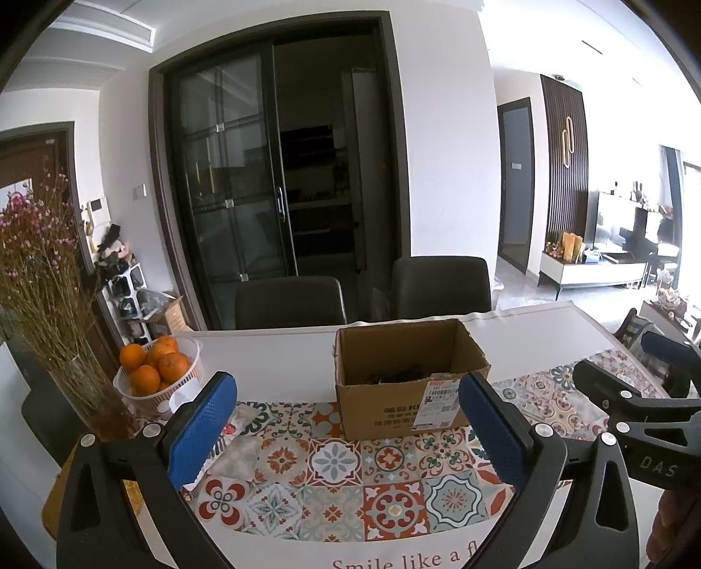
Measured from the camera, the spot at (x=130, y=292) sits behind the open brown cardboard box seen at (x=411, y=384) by 1.1 m.
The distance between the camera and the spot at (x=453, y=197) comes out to 1.4 m.
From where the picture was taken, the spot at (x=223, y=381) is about 0.1 m away.
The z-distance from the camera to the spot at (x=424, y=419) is 0.4 m.
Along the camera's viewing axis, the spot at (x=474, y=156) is 1.3 m out.
